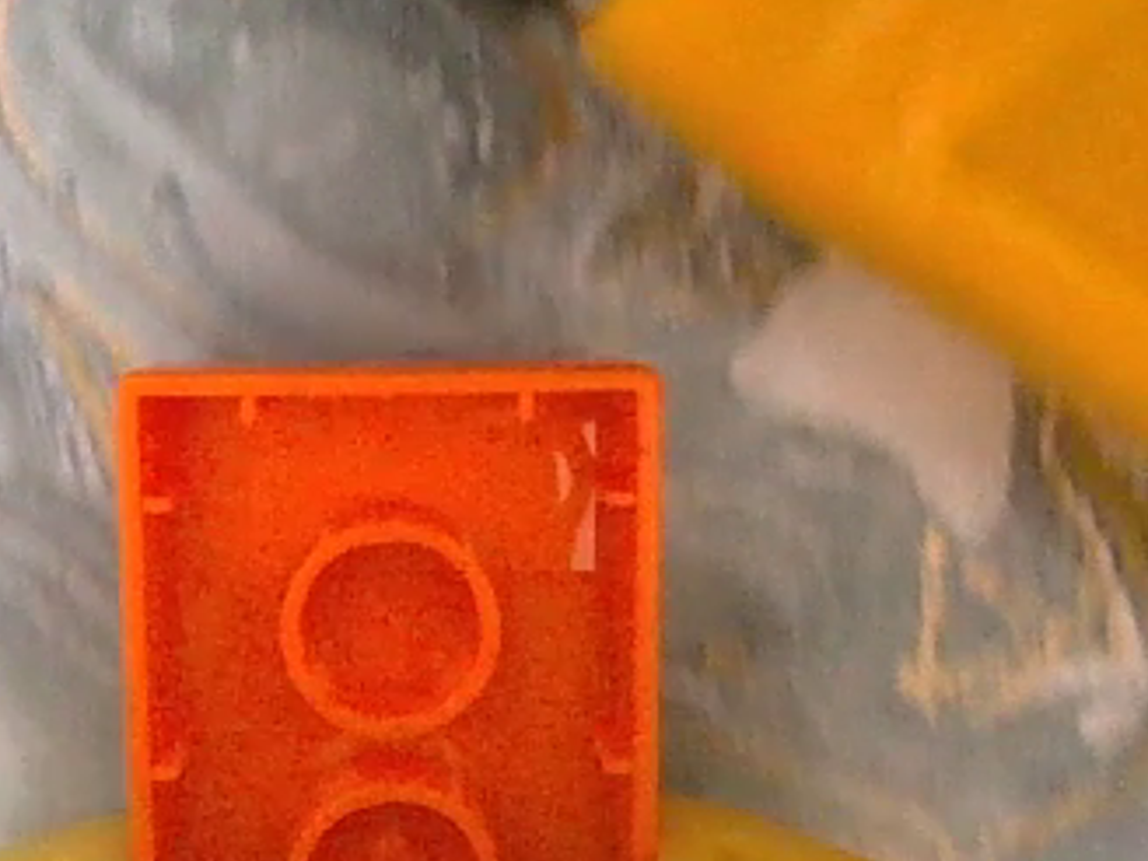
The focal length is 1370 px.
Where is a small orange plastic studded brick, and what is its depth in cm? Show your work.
Pixel: (390, 572)
Edges: (131, 784), (656, 784)
Span in the image = 656 − 131 = 525 px
Actual span ≈ 3.1 cm
Depth = focal length × actual span ÷ span in the image = 1370 × 3.1 ÷ 525 = 8.1 cm
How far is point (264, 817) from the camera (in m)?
0.082
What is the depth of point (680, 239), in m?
0.094
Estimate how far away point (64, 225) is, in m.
0.094
